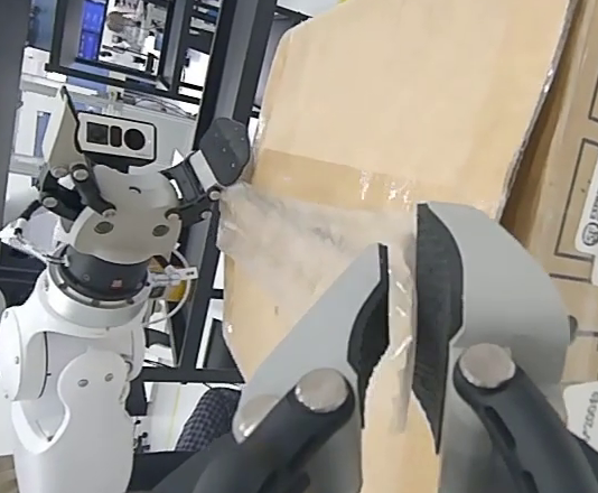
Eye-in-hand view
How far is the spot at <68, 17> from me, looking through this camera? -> 161.5 cm
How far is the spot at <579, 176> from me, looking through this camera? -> 13.8 cm
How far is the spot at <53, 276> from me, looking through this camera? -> 44.4 cm
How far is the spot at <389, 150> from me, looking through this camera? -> 20.8 cm
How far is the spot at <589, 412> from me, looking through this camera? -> 16.2 cm
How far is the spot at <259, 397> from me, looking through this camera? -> 8.9 cm
